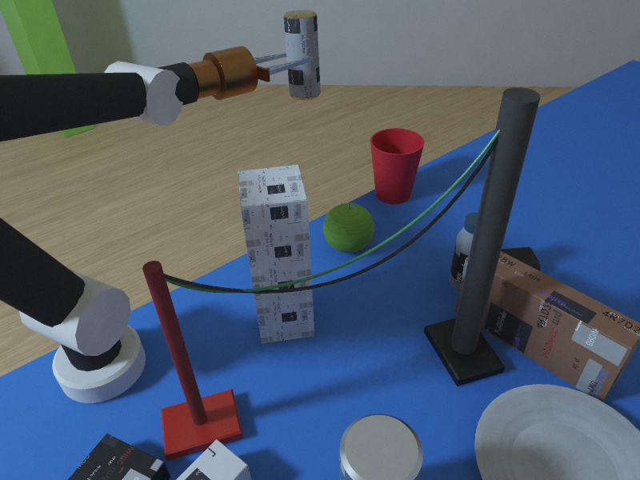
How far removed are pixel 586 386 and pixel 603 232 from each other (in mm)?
313

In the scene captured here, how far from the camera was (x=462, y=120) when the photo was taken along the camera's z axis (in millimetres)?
2510

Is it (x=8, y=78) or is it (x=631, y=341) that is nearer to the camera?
(x=8, y=78)

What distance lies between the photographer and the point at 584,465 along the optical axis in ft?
1.704

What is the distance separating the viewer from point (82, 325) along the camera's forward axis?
1.708 ft

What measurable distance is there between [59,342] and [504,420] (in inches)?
18.55

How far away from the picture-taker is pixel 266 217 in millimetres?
530

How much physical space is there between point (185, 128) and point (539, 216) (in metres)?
2.025

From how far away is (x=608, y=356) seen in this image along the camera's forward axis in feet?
1.768

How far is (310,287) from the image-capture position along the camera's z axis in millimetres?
483

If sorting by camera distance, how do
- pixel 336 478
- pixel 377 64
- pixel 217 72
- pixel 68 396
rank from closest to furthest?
1. pixel 336 478
2. pixel 68 396
3. pixel 217 72
4. pixel 377 64

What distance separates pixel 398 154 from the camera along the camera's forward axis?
0.795 m

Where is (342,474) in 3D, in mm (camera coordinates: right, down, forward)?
(18, 189, 422)

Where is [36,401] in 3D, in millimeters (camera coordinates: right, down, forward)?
(-324, 184, 598)

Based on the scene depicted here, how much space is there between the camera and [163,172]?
2.223 m

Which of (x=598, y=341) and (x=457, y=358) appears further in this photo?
(x=457, y=358)

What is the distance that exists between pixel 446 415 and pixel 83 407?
1.324ft
